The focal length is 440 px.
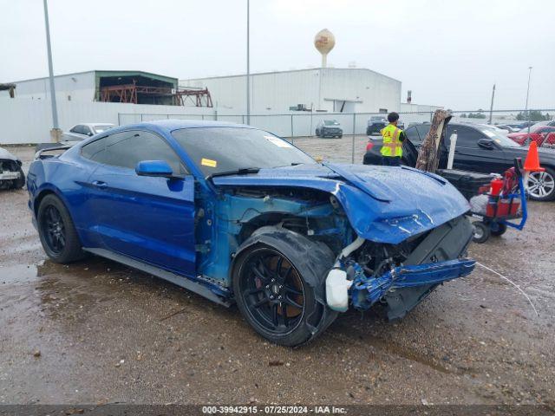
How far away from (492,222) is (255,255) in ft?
13.4

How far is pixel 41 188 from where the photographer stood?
4863 mm

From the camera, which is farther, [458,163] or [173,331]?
[458,163]

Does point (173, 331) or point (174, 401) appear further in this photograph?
point (173, 331)

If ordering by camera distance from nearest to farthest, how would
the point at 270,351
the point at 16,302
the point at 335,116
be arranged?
the point at 270,351 < the point at 16,302 < the point at 335,116

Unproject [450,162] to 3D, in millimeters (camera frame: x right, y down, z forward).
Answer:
(3558, -936, 8977)

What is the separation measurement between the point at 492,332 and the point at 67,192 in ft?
13.7

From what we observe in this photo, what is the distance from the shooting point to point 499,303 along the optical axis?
3873mm

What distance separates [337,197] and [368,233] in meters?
0.30

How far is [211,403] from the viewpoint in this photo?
2.52 m

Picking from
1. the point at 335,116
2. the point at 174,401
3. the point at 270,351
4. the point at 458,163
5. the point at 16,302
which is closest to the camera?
the point at 174,401

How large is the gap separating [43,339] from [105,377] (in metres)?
0.81

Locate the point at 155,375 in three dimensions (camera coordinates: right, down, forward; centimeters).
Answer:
(-78, 107, 278)

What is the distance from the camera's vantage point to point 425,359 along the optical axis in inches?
116

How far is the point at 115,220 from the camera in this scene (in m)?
4.08

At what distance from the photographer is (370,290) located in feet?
8.72

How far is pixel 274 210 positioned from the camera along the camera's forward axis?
3.12 m

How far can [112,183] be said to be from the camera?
4051 mm

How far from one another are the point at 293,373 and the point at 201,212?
1402mm

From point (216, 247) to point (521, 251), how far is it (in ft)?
13.6

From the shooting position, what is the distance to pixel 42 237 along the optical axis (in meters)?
4.99

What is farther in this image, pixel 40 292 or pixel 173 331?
pixel 40 292

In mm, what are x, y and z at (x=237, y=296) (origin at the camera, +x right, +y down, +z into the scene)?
(-300, 661, 3246)
